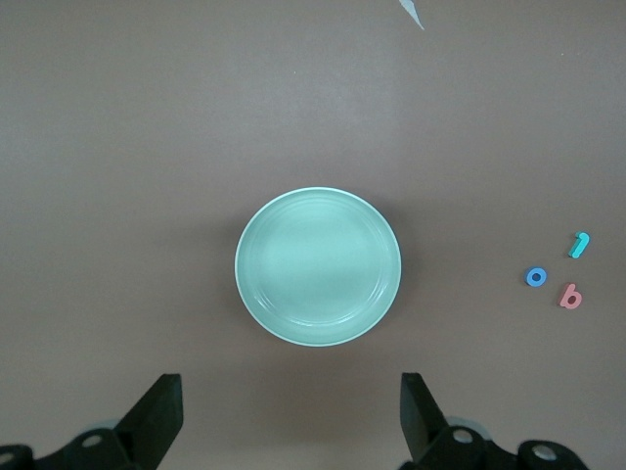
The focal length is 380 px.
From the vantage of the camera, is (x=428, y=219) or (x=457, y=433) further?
(x=428, y=219)

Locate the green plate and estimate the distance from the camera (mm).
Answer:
[319, 264], 471 mm

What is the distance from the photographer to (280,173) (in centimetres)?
45.1

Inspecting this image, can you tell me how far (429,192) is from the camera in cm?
45.7

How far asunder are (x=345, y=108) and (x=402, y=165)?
95mm

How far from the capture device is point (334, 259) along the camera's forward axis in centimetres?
47.0

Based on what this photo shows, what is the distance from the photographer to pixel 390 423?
526 millimetres

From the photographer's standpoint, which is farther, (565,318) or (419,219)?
(565,318)

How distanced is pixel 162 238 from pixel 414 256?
31.3cm

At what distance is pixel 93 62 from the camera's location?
42.3 centimetres

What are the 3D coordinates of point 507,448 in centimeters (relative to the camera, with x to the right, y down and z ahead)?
(27.4, 30.0, 53.8)

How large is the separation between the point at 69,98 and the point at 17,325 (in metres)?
0.300

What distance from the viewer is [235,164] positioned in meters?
0.448

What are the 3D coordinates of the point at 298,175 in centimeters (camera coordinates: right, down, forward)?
(-2.0, -7.5, 45.2)

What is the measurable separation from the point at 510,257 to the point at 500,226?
1.66 inches

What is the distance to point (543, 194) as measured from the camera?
0.458 meters

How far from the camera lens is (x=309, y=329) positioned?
481mm

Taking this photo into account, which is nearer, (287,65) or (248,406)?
(287,65)
